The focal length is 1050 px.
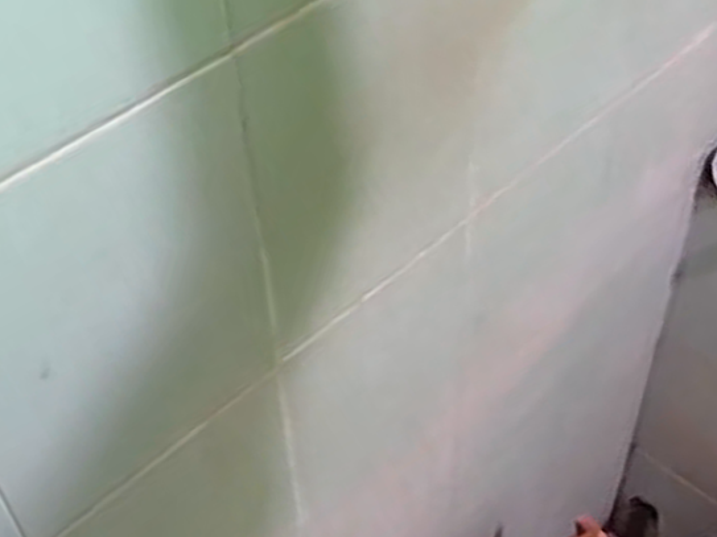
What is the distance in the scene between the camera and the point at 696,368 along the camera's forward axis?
1.412m

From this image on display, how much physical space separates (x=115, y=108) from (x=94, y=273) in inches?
3.70

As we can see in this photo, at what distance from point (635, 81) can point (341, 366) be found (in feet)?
1.327

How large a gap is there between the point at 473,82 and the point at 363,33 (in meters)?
0.123

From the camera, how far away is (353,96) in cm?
65.6

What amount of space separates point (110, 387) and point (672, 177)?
0.747m

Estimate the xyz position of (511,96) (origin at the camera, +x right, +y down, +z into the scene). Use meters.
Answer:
(0.112, -0.125, 0.774)

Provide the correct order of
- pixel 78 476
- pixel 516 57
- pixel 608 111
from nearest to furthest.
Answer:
1. pixel 78 476
2. pixel 516 57
3. pixel 608 111

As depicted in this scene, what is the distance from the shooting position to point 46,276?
1.728ft

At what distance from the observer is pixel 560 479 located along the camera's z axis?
1.404 metres

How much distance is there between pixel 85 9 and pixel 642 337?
1.010 m

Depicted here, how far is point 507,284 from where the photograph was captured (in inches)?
37.80

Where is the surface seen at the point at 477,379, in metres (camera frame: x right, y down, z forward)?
(0.117, 0.109, 1.019)

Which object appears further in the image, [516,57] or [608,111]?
[608,111]

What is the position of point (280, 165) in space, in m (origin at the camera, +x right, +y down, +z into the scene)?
(-0.046, -0.060, 0.625)

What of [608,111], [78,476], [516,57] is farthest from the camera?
[608,111]

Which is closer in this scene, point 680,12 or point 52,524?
point 52,524

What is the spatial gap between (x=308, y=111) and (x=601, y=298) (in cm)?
63.1

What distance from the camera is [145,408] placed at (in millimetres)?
644

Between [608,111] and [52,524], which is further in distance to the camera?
[608,111]

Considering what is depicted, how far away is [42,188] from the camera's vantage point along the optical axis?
0.494m

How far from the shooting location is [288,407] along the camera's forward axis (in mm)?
768

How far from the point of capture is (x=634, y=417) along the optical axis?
1.513 meters
